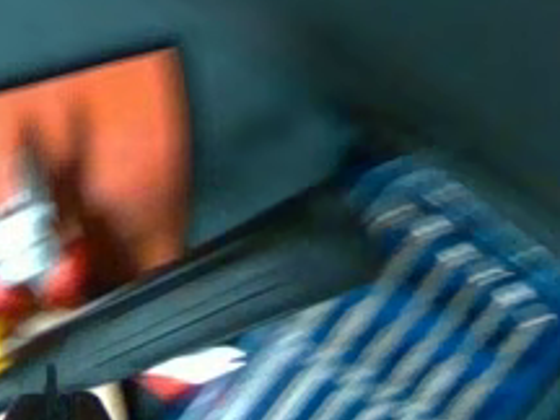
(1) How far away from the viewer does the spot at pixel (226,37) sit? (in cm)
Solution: Roughly 20.6 centimetres
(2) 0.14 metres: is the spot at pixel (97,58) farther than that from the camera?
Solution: Yes
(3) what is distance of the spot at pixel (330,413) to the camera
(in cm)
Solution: Roughly 20.5 centimetres
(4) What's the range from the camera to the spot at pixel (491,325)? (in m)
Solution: Roughly 0.214 metres
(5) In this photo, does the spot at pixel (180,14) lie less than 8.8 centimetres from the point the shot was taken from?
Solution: No
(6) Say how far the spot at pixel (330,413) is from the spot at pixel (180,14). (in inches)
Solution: Roughly 3.9 inches
